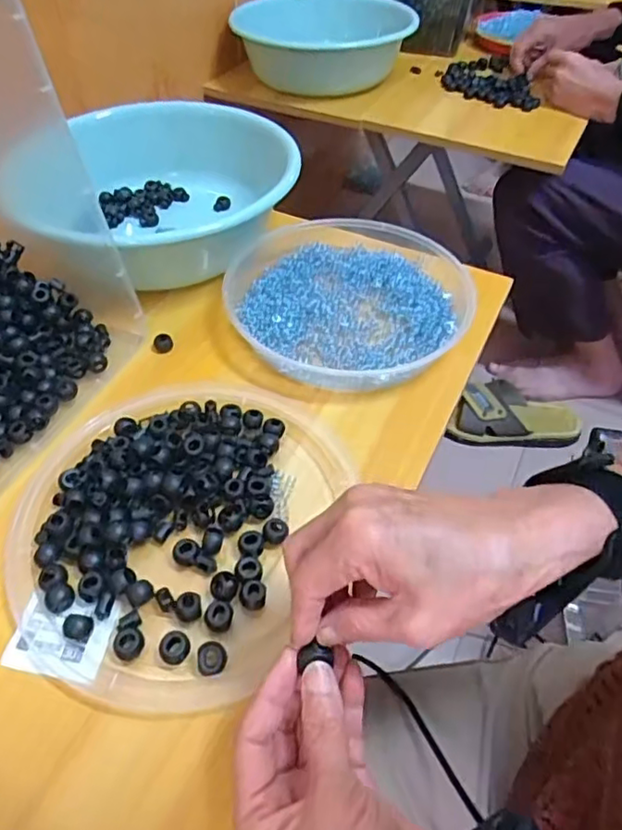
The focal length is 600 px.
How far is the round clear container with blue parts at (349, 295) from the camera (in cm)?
58.2
